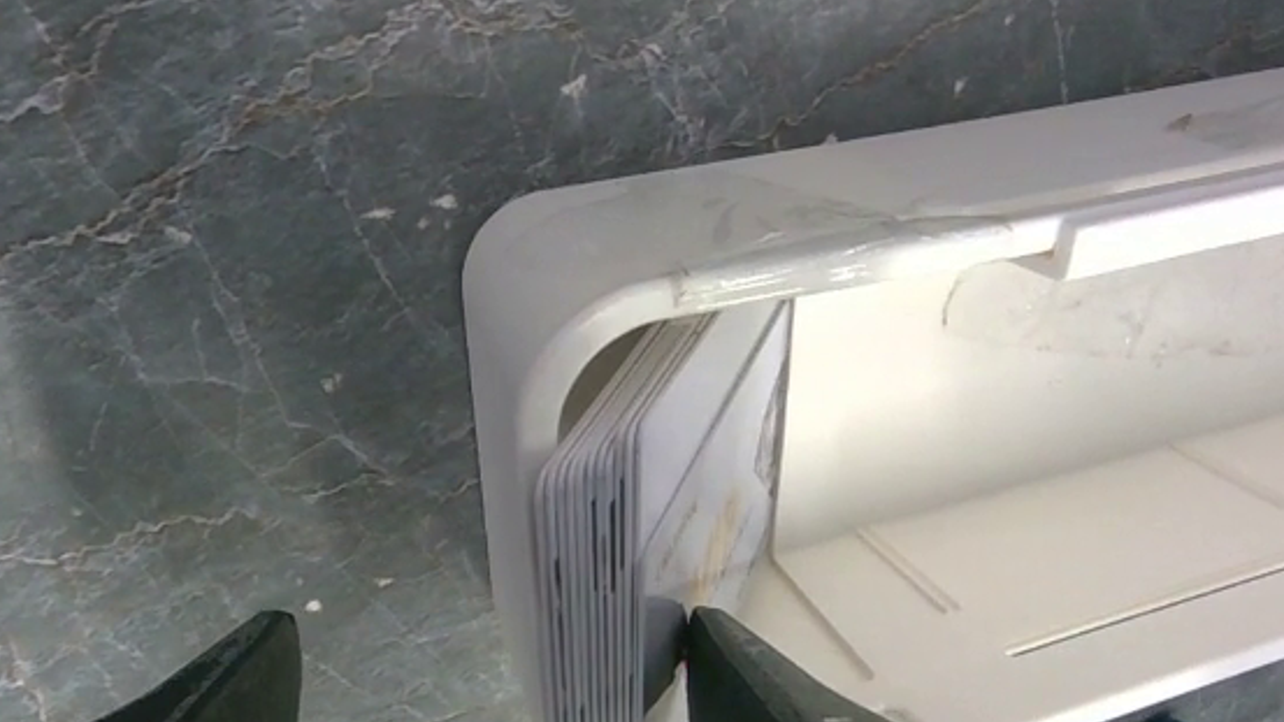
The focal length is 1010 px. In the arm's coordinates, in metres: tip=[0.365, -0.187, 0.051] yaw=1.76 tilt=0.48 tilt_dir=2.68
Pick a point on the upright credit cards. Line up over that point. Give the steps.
Upright credit cards: at (604, 572)
Where the gripper would land: (488, 630)
Error right in the image ≈ 0.009 m
Error up in the image ≈ 0.021 m
Image right, in the arm's axes = (cos(yaw), sin(yaw)) = (cos(1.76), sin(1.76)) = (-0.188, 0.982)
Image up, in the arm's axes = (-sin(yaw), cos(yaw)) = (-0.982, -0.188)
Move = error right * image right + error up * image up = 0.009 * (-0.188, 0.982) + 0.021 * (-0.982, -0.188) = (-0.022, 0.005) m
Target = tip + move = (0.365, -0.187) + (-0.022, 0.005) = (0.343, -0.182) m
Length of the move = sqrt((-0.022)^2 + 0.005^2) = 0.023 m
Already lined up (within 0.02 m)? 0.023 >= 0.02, so no
